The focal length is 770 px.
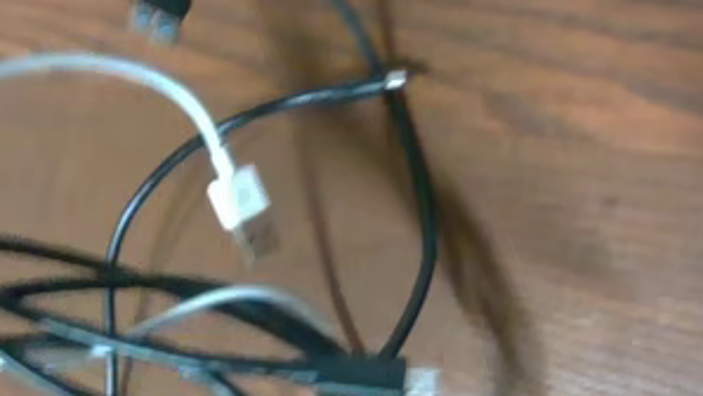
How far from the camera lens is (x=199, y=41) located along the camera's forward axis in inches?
13.18

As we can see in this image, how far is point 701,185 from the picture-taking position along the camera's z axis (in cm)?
21.6

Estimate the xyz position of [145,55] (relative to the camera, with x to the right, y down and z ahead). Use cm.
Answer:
(-9.4, -6.4, 35.2)

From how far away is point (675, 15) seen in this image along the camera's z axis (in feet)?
0.76

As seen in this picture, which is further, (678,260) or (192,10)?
(192,10)

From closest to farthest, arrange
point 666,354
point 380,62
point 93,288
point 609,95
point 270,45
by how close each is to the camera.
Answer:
point 666,354 → point 609,95 → point 380,62 → point 270,45 → point 93,288

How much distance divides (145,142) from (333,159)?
102mm

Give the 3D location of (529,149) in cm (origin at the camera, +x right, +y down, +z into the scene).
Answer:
(5.6, -1.5, 24.5)

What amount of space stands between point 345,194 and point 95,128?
0.15 meters

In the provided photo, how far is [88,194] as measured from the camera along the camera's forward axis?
352 millimetres

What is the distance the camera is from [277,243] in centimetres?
28.9

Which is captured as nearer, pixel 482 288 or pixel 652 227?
pixel 652 227

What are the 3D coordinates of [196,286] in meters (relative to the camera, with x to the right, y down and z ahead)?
(-0.062, 0.036, 0.303)

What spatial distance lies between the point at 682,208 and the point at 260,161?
15.4 cm

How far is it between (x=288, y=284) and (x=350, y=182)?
0.144ft

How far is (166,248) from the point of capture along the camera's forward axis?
0.32m

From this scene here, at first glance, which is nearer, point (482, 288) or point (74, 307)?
point (482, 288)

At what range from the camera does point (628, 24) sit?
0.24 meters

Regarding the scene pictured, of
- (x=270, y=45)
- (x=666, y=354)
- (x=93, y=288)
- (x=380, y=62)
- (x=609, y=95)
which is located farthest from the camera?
(x=93, y=288)

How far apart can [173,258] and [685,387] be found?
0.20m

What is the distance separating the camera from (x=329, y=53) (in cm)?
29.5

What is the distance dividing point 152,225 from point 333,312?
10.2 centimetres

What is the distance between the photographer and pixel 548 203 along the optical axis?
23.7cm
